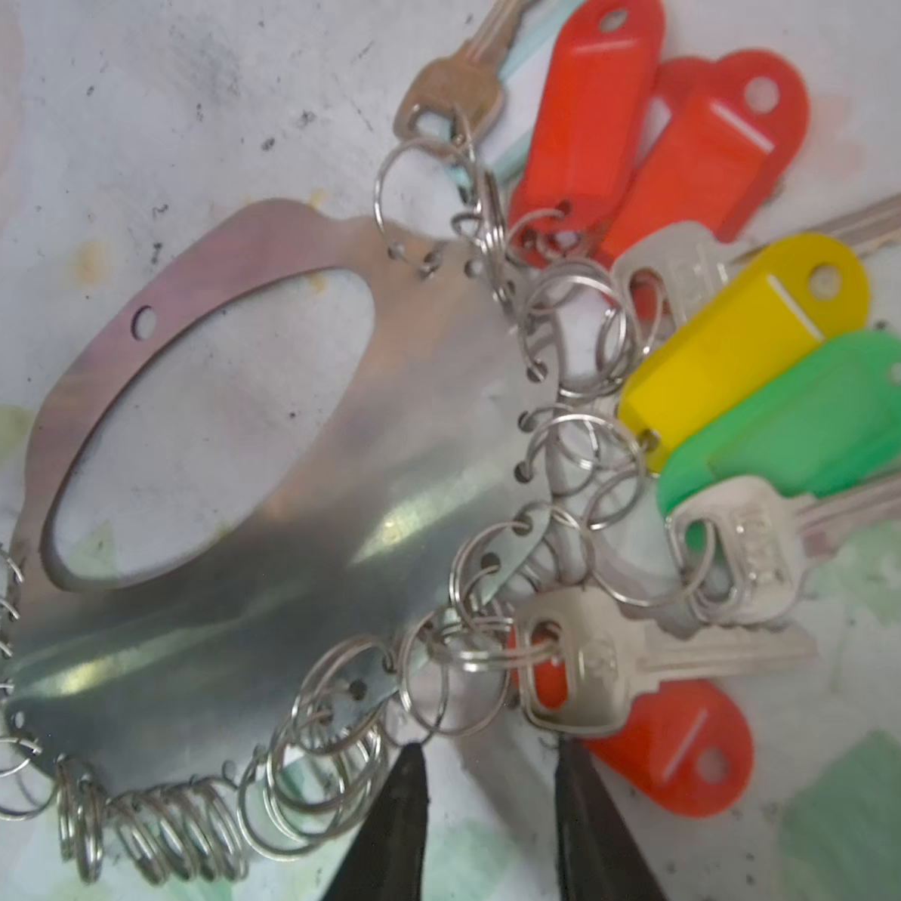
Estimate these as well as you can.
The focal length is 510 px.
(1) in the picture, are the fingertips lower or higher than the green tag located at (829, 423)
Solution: Lower
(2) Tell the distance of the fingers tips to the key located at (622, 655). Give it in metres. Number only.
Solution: 0.033
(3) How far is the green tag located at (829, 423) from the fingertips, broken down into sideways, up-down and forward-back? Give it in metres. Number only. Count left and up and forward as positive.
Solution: -0.061, 0.056, 0.021
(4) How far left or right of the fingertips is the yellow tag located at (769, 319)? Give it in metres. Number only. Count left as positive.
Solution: -0.051
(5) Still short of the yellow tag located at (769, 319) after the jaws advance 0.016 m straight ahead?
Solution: Yes
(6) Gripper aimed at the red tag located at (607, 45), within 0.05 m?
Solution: No
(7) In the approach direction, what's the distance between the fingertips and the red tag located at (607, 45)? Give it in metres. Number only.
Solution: 0.062
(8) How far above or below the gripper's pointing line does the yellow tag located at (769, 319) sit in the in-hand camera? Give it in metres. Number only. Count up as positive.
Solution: 0.071
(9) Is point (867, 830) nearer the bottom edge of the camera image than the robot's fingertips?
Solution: Yes
